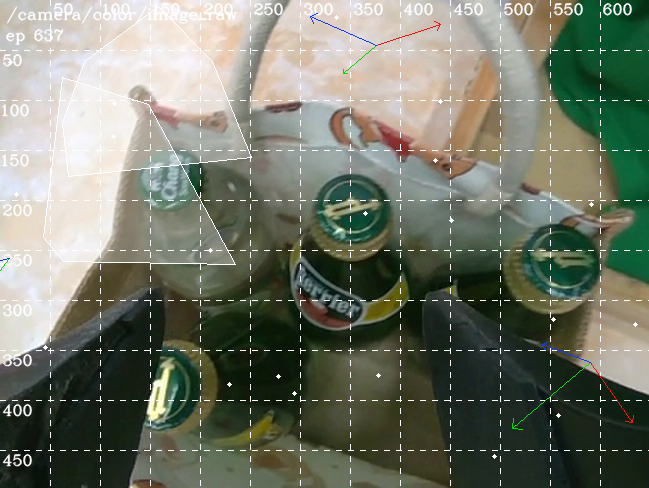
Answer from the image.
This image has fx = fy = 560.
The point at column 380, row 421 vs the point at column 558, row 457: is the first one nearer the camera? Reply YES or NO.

NO.

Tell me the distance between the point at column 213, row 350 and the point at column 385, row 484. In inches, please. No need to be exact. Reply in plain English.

Somewhere around 5 inches.

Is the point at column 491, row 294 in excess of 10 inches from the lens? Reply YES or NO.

NO.

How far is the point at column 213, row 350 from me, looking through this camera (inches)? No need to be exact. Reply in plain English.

About 9 inches.

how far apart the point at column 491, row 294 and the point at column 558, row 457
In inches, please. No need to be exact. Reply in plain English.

6 inches or so.

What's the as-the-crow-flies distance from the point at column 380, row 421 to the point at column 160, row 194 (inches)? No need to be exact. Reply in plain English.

My estimate is 8 inches.

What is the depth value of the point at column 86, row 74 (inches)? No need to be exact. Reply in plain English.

Depth: 17 inches.

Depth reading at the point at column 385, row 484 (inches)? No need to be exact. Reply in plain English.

Its depth is about 11 inches.

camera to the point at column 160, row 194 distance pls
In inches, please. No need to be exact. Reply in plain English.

Somewhere near 8 inches.

